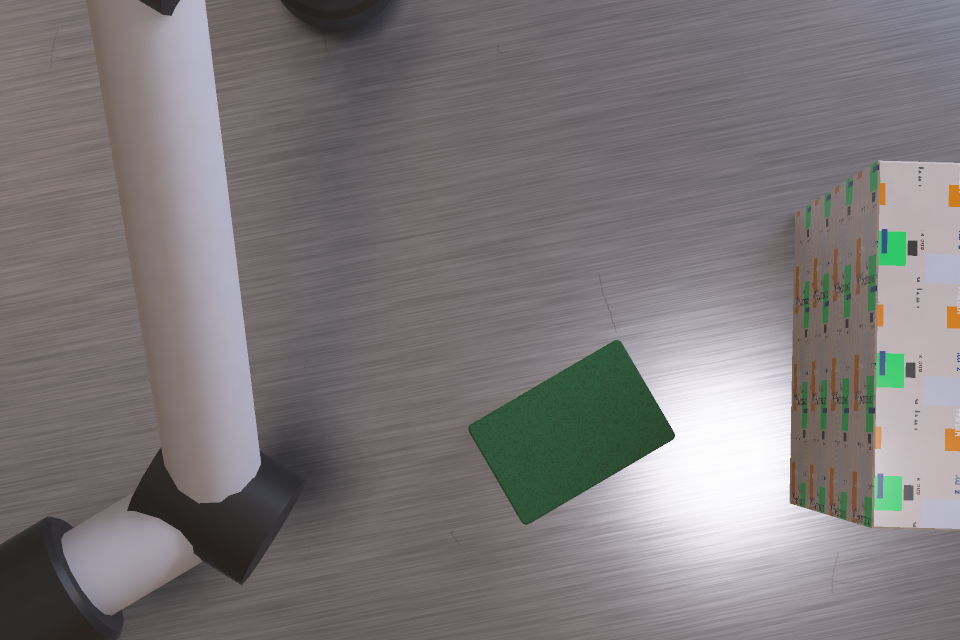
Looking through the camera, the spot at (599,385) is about 96.0 cm away.
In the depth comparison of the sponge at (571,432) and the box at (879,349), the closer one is the box.
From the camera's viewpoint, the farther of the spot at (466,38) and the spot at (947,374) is the spot at (466,38).
